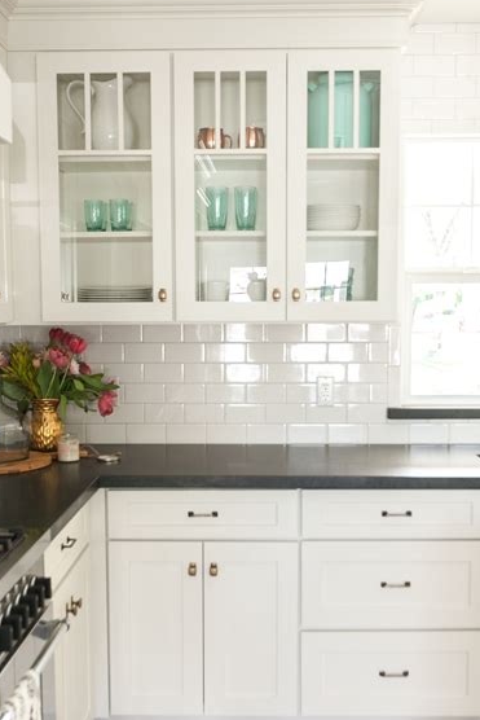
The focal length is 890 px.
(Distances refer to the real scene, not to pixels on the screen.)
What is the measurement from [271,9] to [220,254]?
855 mm

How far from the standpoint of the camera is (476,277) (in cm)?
365

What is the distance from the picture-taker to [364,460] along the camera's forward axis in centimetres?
320

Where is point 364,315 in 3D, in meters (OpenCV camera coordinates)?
(0.44, -0.16, 3.21)

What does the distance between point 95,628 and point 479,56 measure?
8.46ft

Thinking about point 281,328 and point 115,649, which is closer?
point 115,649

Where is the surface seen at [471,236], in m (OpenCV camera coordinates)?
(0.94, -0.50, 3.65)

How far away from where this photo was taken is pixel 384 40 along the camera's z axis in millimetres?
3173

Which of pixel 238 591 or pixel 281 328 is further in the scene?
pixel 281 328

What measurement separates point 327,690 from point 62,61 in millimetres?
2356

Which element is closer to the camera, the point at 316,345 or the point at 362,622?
the point at 362,622

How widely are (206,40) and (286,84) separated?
32cm

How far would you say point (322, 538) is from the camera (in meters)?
2.93

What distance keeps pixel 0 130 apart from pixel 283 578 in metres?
1.65

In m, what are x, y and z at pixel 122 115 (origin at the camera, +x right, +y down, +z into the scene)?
(-0.42, -0.86, 3.21)

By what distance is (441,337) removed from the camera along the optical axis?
3667 mm

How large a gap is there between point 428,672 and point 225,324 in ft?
4.80

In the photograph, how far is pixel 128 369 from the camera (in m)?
3.55

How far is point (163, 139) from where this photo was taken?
3194 millimetres

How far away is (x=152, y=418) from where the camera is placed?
11.7 ft

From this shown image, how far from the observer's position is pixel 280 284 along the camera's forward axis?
3.21 meters
